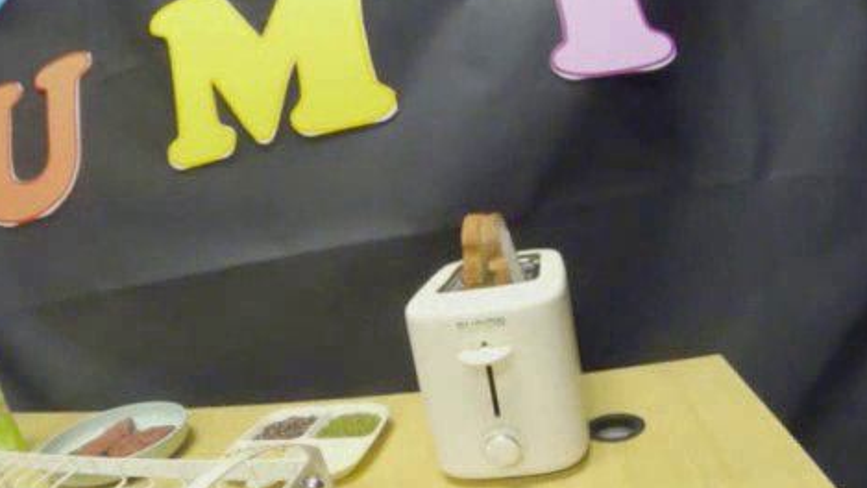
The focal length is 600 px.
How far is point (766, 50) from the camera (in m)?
0.659
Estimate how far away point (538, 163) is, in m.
0.717
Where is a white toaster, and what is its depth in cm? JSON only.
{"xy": [496, 353], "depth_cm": 41.3}
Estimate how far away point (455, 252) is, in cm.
74.1
